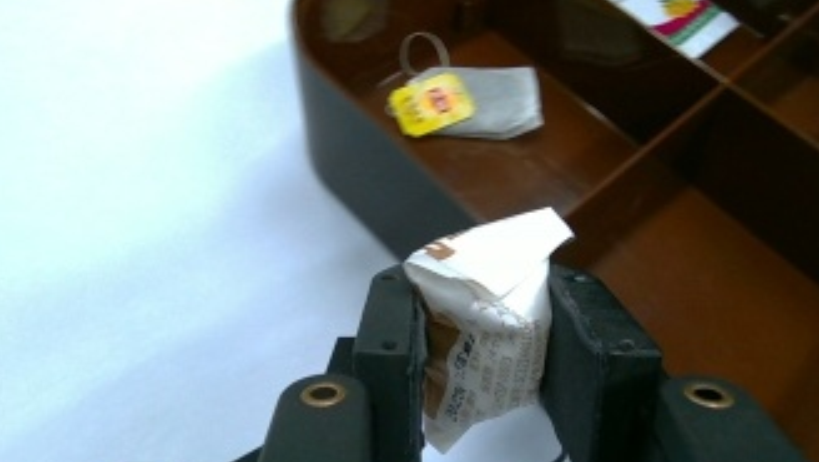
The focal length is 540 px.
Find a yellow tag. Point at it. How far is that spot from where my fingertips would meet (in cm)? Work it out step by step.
Where the fingertips would meet: pixel (480, 315), depth ≈ 11.4 cm
Yellow tag: pixel (433, 103), depth ≈ 23.6 cm
Ahead = object depth - fingertip depth = 23.6 - 11.4 = 12.2 cm
Right of the fingertips ≈ -1.0 cm
Down from the fingertips ≈ -8.4 cm
Distance = √(ahead² + right² + down²) = √(12.2² + (-1.0)² + (-8.4)²) = 14.8 cm
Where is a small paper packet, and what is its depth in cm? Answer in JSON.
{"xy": [498, 313], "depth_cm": 8.4}
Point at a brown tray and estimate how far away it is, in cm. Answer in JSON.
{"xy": [785, 275], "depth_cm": 22.3}
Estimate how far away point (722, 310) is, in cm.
21.2
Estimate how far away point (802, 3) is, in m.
0.27
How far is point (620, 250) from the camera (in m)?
0.22
